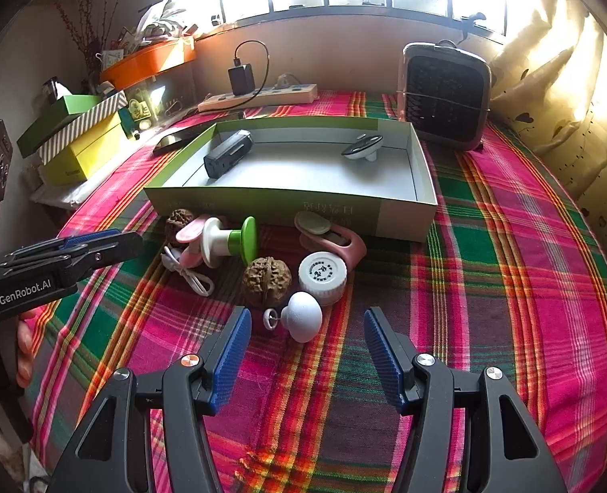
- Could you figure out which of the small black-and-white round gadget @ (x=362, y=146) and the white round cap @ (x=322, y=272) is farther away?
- the small black-and-white round gadget
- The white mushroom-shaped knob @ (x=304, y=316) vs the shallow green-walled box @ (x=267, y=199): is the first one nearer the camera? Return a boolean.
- true
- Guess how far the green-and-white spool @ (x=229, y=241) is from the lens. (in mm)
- 148 mm
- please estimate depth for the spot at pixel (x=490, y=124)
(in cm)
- 35.1 cm
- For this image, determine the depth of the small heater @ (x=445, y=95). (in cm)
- 20.9 cm
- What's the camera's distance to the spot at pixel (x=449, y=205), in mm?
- 187 mm
